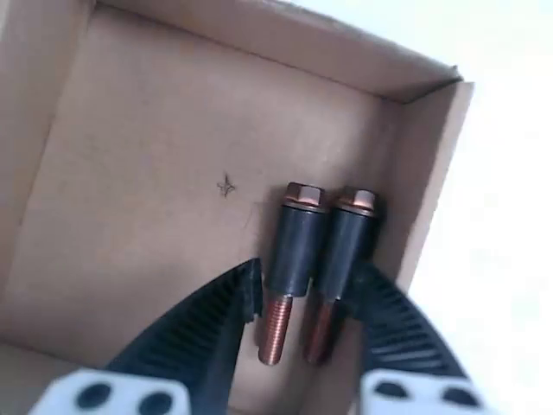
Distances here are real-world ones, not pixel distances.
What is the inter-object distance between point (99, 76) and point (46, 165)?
0.138 ft

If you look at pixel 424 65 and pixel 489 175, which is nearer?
pixel 424 65

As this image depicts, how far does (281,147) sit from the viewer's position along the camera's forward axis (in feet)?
0.523

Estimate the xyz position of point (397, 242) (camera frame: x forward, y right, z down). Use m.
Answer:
(0.123, 0.036, 0.011)

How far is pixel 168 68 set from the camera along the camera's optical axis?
156mm

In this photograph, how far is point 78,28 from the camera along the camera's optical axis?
15.4cm

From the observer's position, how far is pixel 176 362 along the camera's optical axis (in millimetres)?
85

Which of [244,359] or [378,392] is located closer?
[378,392]

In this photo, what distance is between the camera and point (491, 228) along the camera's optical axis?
165 mm

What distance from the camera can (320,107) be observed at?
15.8 cm

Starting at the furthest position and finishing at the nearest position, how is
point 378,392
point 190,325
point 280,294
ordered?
point 280,294 > point 190,325 > point 378,392

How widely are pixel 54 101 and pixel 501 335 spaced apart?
8.21 inches

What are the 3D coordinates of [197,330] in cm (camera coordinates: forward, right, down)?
(9.5, -2.1, 3.0)

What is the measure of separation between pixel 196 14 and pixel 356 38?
0.058 metres

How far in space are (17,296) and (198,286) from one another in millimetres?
74

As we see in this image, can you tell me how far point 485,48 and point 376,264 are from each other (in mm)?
104

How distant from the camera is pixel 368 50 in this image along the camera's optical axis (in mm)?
120

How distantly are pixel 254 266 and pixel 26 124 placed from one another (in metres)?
0.104

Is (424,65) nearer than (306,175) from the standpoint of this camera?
Yes

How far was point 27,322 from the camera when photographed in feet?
0.529

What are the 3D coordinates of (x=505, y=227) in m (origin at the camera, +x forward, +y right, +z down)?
(0.165, 0.094, 0.008)

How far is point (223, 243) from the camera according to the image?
0.528 ft

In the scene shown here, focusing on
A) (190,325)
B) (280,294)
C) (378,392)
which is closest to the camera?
(378,392)
